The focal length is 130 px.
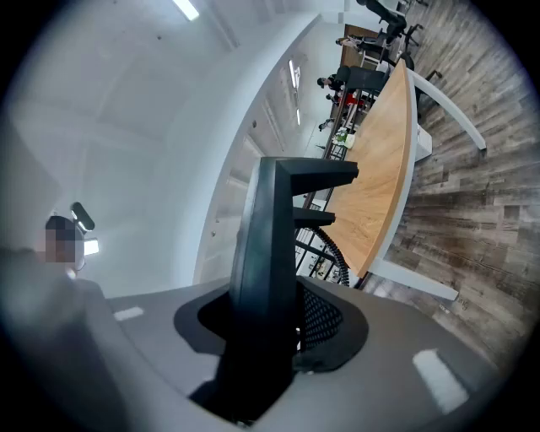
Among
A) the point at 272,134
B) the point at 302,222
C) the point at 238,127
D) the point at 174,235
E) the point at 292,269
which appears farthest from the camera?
the point at 272,134

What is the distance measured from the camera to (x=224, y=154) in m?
1.58

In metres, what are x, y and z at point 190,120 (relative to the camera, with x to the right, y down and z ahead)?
(-1.338, -1.532, 1.589)

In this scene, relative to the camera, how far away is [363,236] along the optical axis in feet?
1.23

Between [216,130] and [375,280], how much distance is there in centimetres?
266.6

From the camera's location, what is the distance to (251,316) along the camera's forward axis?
70 mm

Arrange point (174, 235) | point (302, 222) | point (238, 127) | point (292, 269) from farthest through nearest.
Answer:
point (174, 235), point (238, 127), point (302, 222), point (292, 269)

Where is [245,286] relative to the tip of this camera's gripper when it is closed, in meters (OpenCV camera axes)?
(-0.011, -0.004, -0.029)

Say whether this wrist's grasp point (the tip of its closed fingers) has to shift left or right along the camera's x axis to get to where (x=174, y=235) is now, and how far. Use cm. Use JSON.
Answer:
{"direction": "left", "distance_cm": 160.4}

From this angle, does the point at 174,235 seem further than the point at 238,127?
Yes

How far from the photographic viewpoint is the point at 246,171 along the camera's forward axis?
16.465 feet

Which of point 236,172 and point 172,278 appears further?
point 236,172

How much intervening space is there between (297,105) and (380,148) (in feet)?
20.89

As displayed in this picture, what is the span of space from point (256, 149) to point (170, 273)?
479.5 centimetres

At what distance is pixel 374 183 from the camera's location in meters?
0.41

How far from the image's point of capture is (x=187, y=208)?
5.682 ft

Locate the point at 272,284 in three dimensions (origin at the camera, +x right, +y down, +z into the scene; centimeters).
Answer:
(0.1, 4.8, 8.0)

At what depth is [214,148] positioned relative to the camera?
160.5 centimetres

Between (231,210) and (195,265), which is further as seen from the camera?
(231,210)

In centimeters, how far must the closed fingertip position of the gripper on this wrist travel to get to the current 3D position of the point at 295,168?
10.7

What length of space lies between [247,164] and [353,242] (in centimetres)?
504.2

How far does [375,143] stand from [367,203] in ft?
1.13

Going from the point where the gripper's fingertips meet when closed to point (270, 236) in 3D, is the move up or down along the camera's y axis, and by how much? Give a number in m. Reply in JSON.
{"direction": "up", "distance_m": 0.036}

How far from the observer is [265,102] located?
3.51 m

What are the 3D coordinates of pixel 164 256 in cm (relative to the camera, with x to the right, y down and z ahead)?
(-192.0, 77.4, 182.1)

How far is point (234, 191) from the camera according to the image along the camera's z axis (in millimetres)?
4685

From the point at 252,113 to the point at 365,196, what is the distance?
1.95 metres
